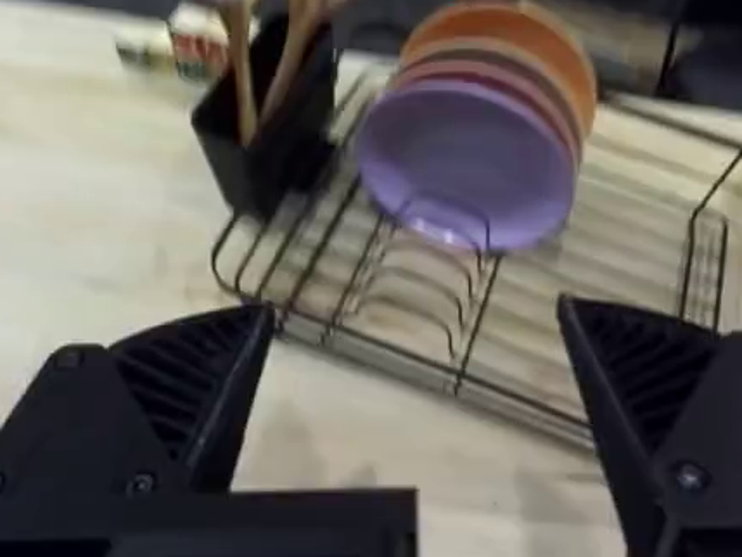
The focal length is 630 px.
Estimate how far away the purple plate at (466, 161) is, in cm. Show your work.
Real span ≈ 17.3 cm
Edges: (364, 119), (567, 211)
Span in the image = √((567 − 364)² + (211 − 119)²) = 223 px
Depth = focal length × real span ÷ span in the image = 630 × 17.3 ÷ 223 = 48.9 cm
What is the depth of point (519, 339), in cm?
54.0
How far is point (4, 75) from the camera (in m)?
0.626
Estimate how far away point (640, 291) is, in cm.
58.2
